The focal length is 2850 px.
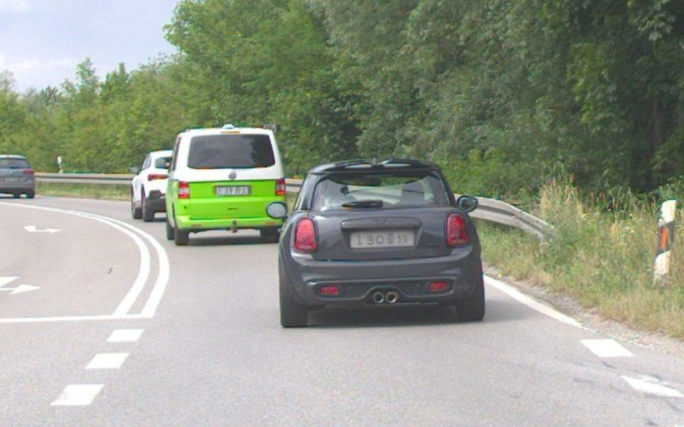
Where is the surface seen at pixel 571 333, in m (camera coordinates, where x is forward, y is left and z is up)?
(22.56, -1.82, -0.94)

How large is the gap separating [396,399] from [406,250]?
5.85m

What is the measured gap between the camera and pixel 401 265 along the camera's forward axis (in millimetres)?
23210

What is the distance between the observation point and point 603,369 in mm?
19030

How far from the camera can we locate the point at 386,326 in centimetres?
2399

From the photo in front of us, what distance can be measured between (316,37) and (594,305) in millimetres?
50988

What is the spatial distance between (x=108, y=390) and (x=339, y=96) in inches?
2221

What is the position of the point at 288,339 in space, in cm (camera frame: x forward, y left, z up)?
(2296, 43, -100)

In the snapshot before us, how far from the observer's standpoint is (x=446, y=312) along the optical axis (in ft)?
83.6

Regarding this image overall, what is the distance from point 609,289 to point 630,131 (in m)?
19.9

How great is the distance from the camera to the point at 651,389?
17813 millimetres

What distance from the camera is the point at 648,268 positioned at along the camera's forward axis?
957 inches

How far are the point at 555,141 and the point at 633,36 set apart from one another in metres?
10.2

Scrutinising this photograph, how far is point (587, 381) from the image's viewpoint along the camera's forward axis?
18.4 m

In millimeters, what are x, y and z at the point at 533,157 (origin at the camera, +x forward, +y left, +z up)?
(56377, -3797, 1093)

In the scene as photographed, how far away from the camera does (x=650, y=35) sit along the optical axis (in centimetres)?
3744

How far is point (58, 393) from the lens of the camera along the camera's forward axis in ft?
59.2
